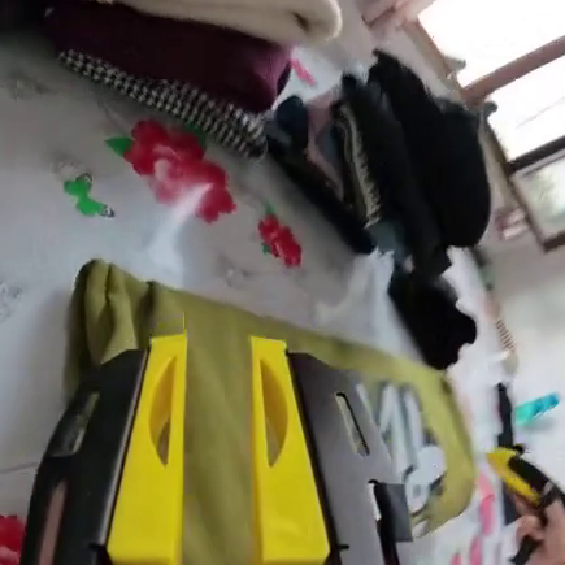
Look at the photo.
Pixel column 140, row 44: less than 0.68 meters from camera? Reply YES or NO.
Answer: YES
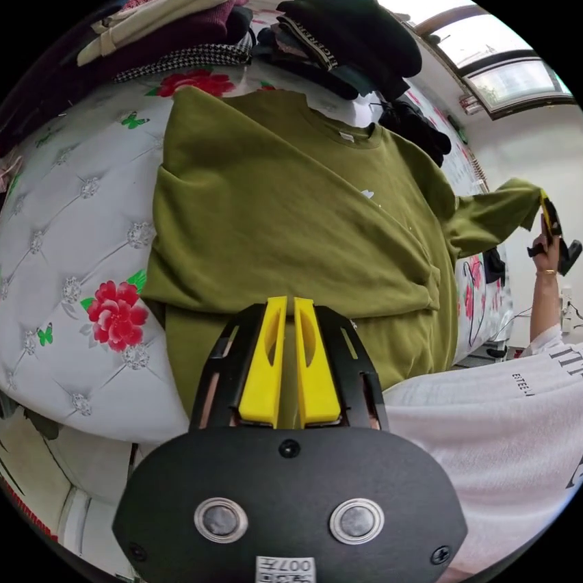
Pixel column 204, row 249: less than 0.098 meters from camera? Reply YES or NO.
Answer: NO
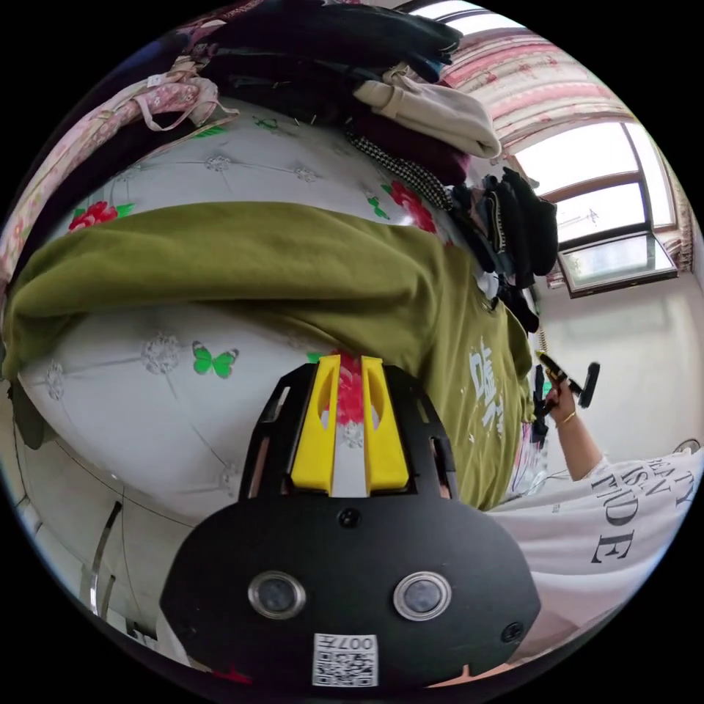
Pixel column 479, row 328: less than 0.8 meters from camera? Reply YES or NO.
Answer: YES
